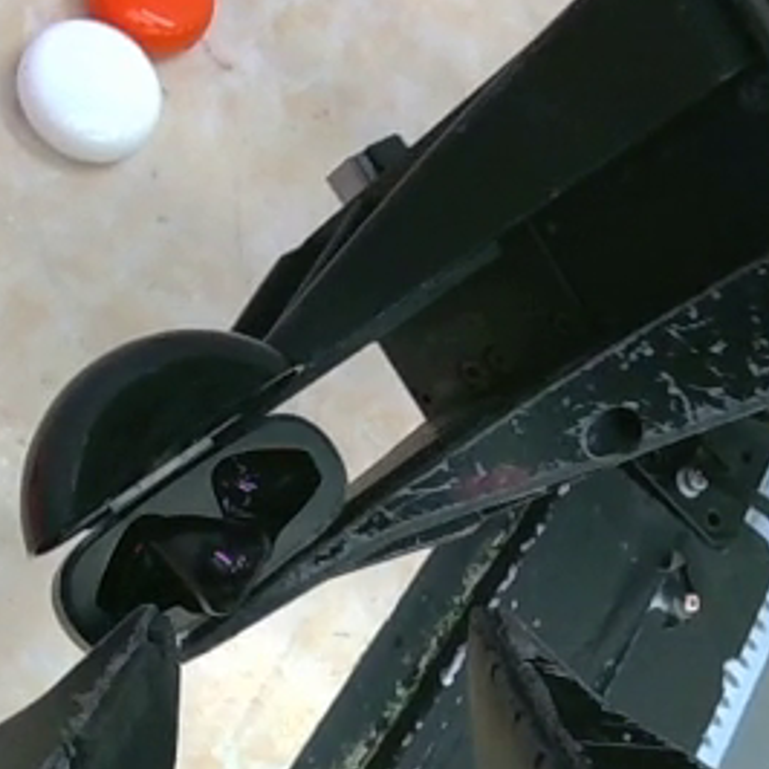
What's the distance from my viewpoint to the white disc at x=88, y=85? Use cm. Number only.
37.7

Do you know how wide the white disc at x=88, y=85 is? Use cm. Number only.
4.7

